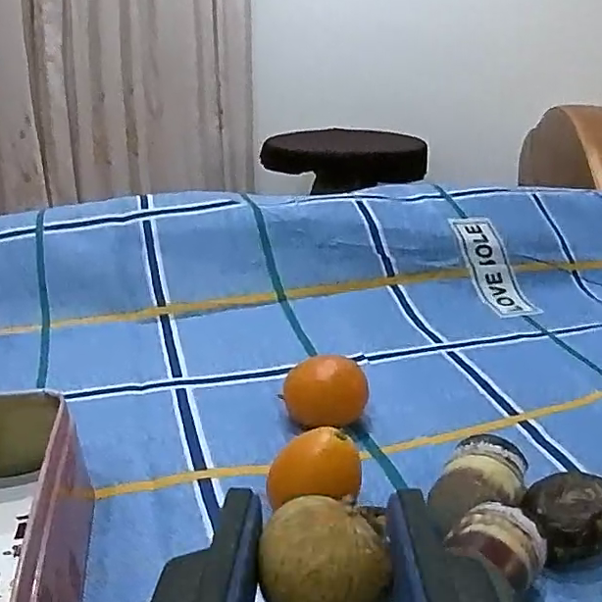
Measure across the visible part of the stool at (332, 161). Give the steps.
Real size ≈ 59.6 cm
Endpoints: (262, 165), (427, 156)
Apparent size = √((427 − 262)² + (165 − 156)²) = 165 px
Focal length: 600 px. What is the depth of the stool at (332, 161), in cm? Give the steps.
Depth = focal length × real size ÷ apparent size = 600 × 59.6 ÷ 165 = 216.7 cm
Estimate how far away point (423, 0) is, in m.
2.215
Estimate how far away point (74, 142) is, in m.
1.482
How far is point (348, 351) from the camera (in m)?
0.349
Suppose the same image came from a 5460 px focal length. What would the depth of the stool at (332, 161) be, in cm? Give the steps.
Depth = focal length × real size ÷ apparent size = 5460 × 59.6 ÷ 165 = 1972.2 cm
